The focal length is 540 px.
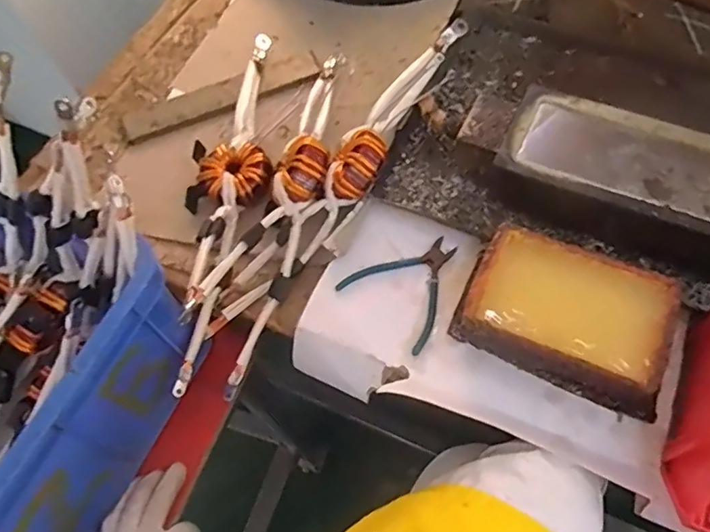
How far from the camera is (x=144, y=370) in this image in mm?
638

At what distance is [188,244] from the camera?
2.497 ft

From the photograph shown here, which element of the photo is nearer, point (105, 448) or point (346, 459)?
point (105, 448)

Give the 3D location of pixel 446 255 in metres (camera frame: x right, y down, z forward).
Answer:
(0.115, -0.013, 0.662)

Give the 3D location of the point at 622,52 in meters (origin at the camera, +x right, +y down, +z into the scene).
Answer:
(0.412, -0.329, 0.804)

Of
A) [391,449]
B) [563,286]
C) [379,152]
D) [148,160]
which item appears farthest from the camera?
[391,449]

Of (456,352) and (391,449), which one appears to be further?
(391,449)

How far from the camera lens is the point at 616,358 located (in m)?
0.50

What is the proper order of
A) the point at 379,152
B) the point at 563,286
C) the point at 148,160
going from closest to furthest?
the point at 563,286 → the point at 379,152 → the point at 148,160

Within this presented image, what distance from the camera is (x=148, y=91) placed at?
0.91 meters

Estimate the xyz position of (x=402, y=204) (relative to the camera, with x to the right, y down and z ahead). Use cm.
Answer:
(6.4, -8.1, 70.6)

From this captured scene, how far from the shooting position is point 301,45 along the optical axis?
37.37 inches

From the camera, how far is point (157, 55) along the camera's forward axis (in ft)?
3.05

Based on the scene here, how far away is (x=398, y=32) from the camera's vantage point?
87.3cm

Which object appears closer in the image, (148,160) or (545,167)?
(545,167)

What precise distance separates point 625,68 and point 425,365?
1.828 ft

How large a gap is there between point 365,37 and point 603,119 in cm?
43.3

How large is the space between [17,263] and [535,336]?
562 mm

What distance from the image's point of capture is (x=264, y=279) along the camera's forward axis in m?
0.71

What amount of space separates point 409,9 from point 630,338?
2.097 feet

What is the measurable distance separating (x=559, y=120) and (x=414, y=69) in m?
0.21

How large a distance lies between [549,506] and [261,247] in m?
0.44

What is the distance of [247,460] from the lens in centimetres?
110.6
